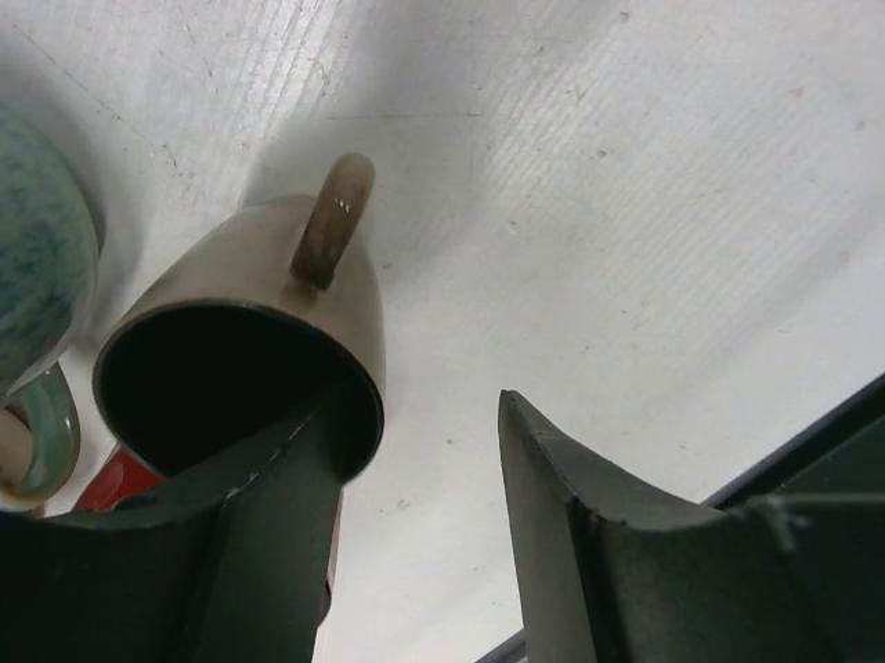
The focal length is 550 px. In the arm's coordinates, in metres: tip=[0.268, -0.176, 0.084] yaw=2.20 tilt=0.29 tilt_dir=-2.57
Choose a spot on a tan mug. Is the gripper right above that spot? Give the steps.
Tan mug: at (271, 268)
Spot straight below the gripper: (426, 283)
Offset right in the image ~ -0.032 m
Offset up in the image ~ 0.042 m
Image right, in the arm's axes = (cos(yaw), sin(yaw)) = (cos(2.20), sin(2.20)) = (-0.589, 0.808)
Image up, in the arm's axes = (-sin(yaw), cos(yaw)) = (-0.808, -0.589)
Move = offset right * image right + offset up * image up = -0.032 * (-0.589, 0.808) + 0.042 * (-0.808, -0.589) = (-0.015, -0.051) m
New position = tip + move = (0.268, -0.176) + (-0.015, -0.051) = (0.253, -0.227) m
Length of the move = sqrt((-0.015)**2 + (-0.051)**2) = 0.053 m
Lined up (within 0.02 m)? 0.053 >= 0.02, so no
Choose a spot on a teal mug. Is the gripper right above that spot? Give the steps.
Teal mug: at (47, 228)
Spot straight below the gripper: (426, 283)
Offset right in the image ~ -0.102 m
Offset up in the image ~ 0.040 m
Image right, in the arm's axes = (cos(yaw), sin(yaw)) = (cos(2.20), sin(2.20)) = (-0.589, 0.808)
Image up, in the arm's axes = (-sin(yaw), cos(yaw)) = (-0.808, -0.589)
Move = offset right * image right + offset up * image up = -0.102 * (-0.589, 0.808) + 0.040 * (-0.808, -0.589) = (0.028, -0.106) m
New position = tip + move = (0.268, -0.176) + (0.028, -0.106) = (0.296, -0.282) m
Length of the move = sqrt(0.028**2 + (-0.106)**2) = 0.110 m
Lined up (within 0.02 m)? 0.110 >= 0.02, so no
